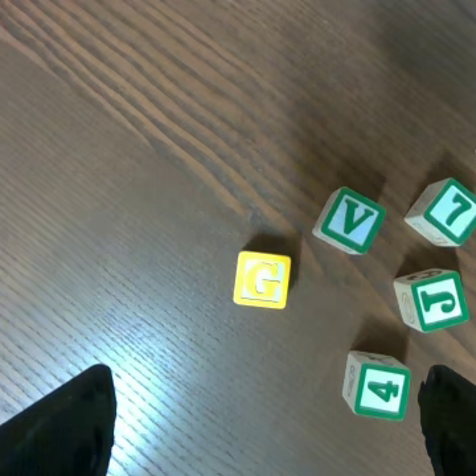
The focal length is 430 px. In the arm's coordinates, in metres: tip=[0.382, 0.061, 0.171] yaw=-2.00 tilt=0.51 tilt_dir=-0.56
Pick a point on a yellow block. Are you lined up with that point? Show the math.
Yellow block: at (263, 270)
Spot straight below the gripper: (242, 304)
Offset right in the picture: about 0.011 m
Offset up in the picture: about 0.022 m
Picture right, in the arm's axes = (cos(yaw), sin(yaw)) = (cos(-2.00), sin(-2.00)) = (-0.416, -0.909)
Picture up, in the arm's axes = (-sin(yaw), cos(yaw)) = (0.909, -0.416)
Move = offset right * picture right + offset up * picture up = 0.011 * (-0.416, -0.909) + 0.022 * (0.909, -0.416) = (0.015, -0.019) m
New position = tip + move = (0.382, 0.061) + (0.015, -0.019) = (0.397, 0.042) m
Distance to move = sqrt(0.015^2 + (-0.019)^2) = 0.024 m
Lined up (within 0.02 m)? 0.024 >= 0.02, so no
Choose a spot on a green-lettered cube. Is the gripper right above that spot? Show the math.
Green-lettered cube: at (377, 377)
Spot straight below the gripper: (242, 304)
Offset right in the picture: about 0.077 m
Offset up in the picture: about -0.039 m
Picture right, in the arm's axes = (cos(yaw), sin(yaw)) = (cos(-2.00), sin(-2.00)) = (-0.416, -0.909)
Picture up, in the arm's axes = (-sin(yaw), cos(yaw)) = (0.909, -0.416)
Move = offset right * picture right + offset up * picture up = 0.077 * (-0.416, -0.909) + (-0.039) * (0.909, -0.416) = (-0.067, -0.054) m
New position = tip + move = (0.382, 0.061) + (-0.067, -0.054) = (0.315, 0.007) m
Distance to move = sqrt((-0.067)^2 + (-0.054)^2) = 0.086 m
Lined up (within 0.02 m)? 0.086 >= 0.02, so no
